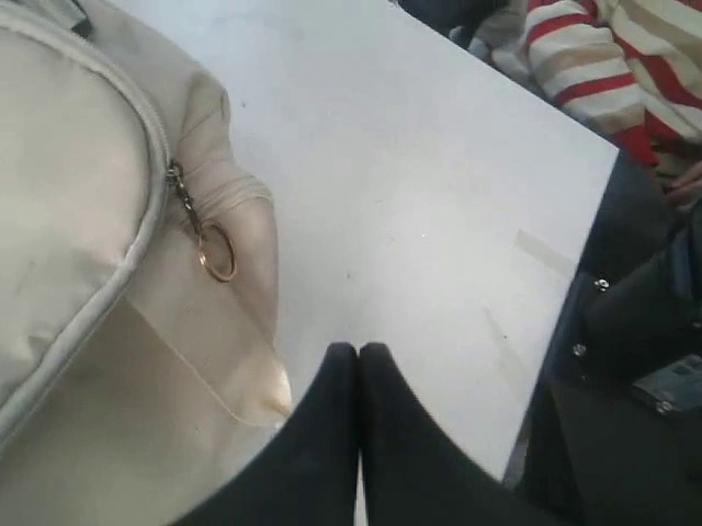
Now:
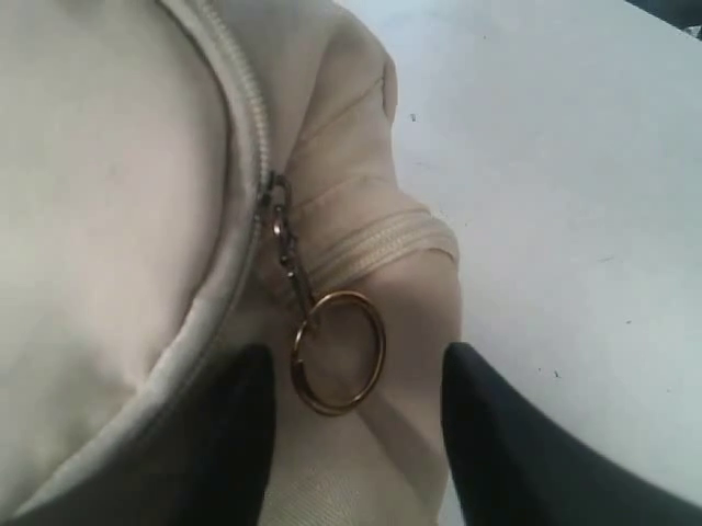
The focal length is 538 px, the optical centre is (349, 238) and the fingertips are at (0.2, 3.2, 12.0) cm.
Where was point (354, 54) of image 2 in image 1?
[204, 90]
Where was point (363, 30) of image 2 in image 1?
[207, 74]
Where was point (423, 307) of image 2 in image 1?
[255, 229]
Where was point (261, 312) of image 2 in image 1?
[168, 231]
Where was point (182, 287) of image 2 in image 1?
[134, 218]
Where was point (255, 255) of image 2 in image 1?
[167, 201]
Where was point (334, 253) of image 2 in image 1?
[202, 199]
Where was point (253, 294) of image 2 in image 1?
[163, 222]
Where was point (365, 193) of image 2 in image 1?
[217, 169]
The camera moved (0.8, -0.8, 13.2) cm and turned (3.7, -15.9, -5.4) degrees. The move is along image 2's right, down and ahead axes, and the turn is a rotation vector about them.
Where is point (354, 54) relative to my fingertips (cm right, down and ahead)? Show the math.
Same point in image 1: (204, 90)
Lens distortion: small
With the camera's turn undone = (204, 90) rotated by (-3.7, 15.9, 5.4) degrees = (370, 125)
Shift in y = 125 - 54 = 71 px
Pixels from centre = 125 - 238 = -113 px
Depth = (focal length * move down - pixels from centre * move ahead) / shift = (538 * (-0.8) - (-113) * 13.2) / 71 = (-430.4 - (-1491.6)) / 71 = 1061.2 / 71 = 14.9 cm
Right of the camera = (x - centre x) * depth / focal length = (354 - 349) * 14.9 / 538 = 0.1 cm
Down from the camera = (y - centre y) * depth / focal length = (54 - 238) * 14.9 / 538 = -5.1 cm
From the fingertips = (right, down, depth) - fingertips = (0.1, -5.1, 14.9) - (0.2, 3.2, 12.0) = (-0.1, -8.3, 2.9) cm
Between the fingers? no
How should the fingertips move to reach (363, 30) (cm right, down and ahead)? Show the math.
Same point in image 1: (207, 74)
Lens distortion: small
With the camera's turn undone = (207, 74) rotated by (-3.7, 15.9, 5.4) degrees = (374, 110)
Shift in y = 110 - 30 = 80 px
Pixels from centre = 110 - 238 = -128 px
Depth = (focal length * move down - pixels from centre * move ahead) / shift = (538 * (-0.8) - (-128) * 13.2) / 80 = (-430.4 - (-1689.6)) / 80 = 1259.2 / 80 = 15.7 cm
Right of the camera = (x - centre x) * depth / focal length = (363 - 349) * 15.7 / 538 = 0.4 cm
Down from the camera = (y - centre y) * depth / focal length = (30 - 238) * 15.7 / 538 = -6.1 cm
From the fingertips = (right, down, depth) - fingertips = (0.4, -6.1, 15.7) - (0.2, 3.2, 12.0) = (0.2, -9.3, 3.7) cm
Between the fingers? no
